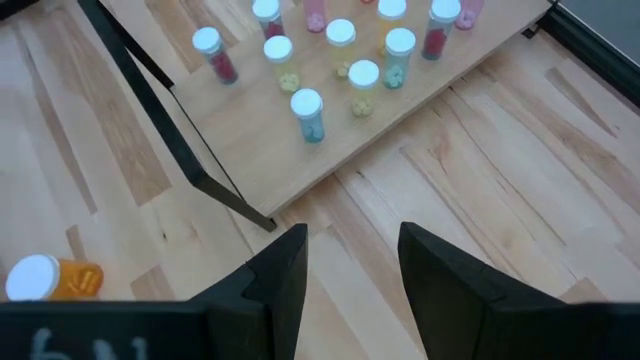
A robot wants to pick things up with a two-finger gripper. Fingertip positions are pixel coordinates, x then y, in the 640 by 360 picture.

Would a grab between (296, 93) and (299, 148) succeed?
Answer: Yes

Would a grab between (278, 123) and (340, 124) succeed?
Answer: Yes

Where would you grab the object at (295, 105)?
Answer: [[285, 125], [334, 112]]

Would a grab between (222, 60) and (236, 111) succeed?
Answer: No

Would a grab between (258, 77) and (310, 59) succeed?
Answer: Yes

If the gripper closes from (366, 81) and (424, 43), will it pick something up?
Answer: No

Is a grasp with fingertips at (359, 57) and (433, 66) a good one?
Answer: Yes

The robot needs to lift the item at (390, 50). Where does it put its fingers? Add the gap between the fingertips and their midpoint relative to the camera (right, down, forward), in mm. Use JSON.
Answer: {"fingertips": [[372, 57], [421, 64]], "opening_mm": 49, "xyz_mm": [70, -118, 322]}

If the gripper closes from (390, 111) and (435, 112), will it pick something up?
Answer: No

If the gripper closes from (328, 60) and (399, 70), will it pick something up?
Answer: No

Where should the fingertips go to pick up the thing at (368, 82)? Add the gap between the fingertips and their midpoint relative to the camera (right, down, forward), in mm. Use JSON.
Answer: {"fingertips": [[338, 90], [387, 91]], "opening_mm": 47, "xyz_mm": [36, -86, 314]}

